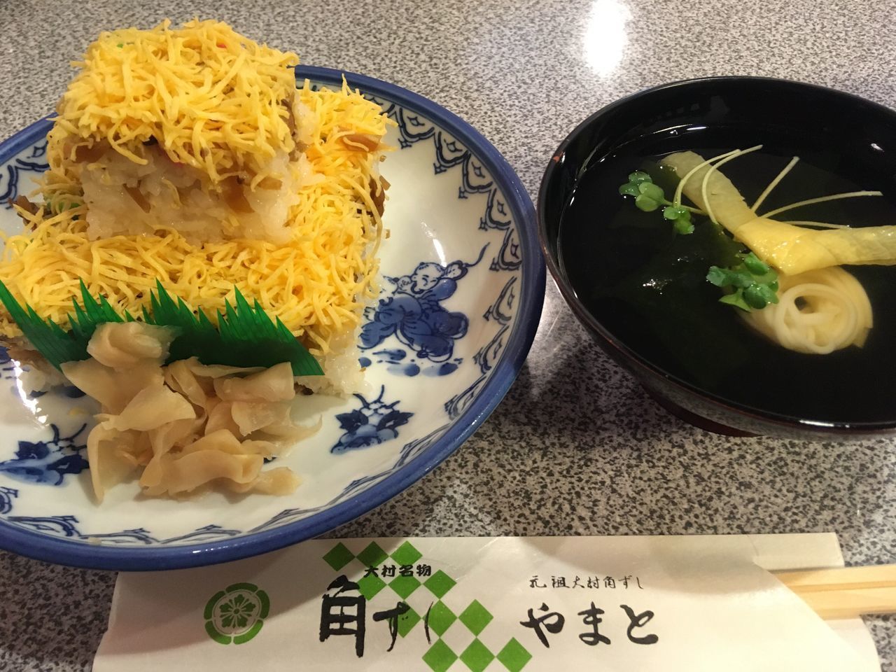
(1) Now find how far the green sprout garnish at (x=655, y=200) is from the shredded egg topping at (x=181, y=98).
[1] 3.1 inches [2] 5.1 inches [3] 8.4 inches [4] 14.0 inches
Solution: 2
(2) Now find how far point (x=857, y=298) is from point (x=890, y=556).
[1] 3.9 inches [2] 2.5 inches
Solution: 2
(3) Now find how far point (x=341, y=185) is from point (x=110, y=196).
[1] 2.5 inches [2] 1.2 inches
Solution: 1
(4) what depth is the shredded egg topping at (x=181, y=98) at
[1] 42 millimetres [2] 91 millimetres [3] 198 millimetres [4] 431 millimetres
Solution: 3
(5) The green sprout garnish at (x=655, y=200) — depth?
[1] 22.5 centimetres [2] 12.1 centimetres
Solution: 1
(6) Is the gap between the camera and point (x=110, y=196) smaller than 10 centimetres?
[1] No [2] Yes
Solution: 1
